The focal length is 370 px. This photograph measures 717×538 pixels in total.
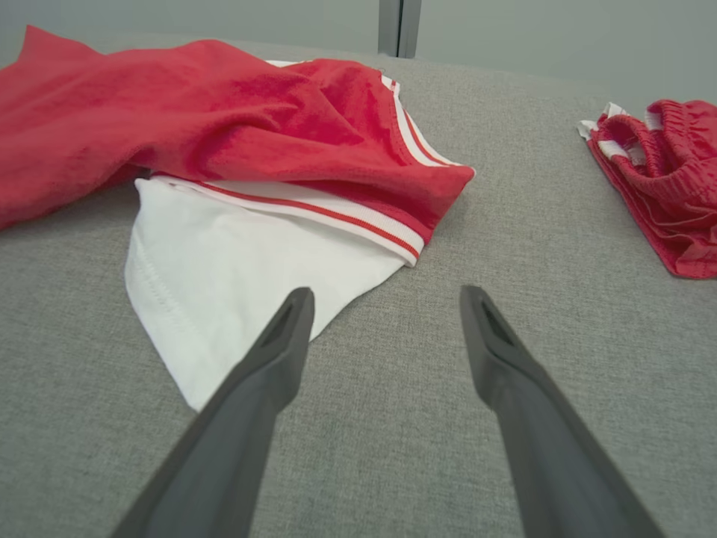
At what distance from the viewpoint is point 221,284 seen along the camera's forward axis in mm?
184

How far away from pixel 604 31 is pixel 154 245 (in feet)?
2.508

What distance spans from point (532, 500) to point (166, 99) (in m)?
0.263

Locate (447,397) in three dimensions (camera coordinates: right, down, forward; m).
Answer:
(0.039, 0.057, 0.162)

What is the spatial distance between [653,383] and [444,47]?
0.698 m

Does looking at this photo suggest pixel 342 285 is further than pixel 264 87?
No

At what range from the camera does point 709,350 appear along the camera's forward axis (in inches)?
6.80

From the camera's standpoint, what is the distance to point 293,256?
0.194 metres

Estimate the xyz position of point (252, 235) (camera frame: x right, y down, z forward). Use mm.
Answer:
(-57, -18, 199)

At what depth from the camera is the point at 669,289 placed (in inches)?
7.60

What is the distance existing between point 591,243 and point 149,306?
23.9 cm

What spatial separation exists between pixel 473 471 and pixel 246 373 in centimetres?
11.6

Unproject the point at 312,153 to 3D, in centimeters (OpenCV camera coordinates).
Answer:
(-2.5, -6.2, 19.8)

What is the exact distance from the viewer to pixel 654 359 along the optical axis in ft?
0.559

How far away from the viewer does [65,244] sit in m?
0.205

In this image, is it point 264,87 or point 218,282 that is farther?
point 264,87

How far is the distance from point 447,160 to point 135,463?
24.1 centimetres

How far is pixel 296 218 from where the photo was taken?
8.15 inches

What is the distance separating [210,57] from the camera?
9.52 inches

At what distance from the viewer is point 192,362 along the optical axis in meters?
0.167

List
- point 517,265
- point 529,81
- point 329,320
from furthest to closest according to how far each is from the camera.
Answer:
point 529,81 → point 517,265 → point 329,320

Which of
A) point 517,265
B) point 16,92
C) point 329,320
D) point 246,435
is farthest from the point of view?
point 16,92

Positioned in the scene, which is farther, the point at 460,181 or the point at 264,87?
the point at 264,87
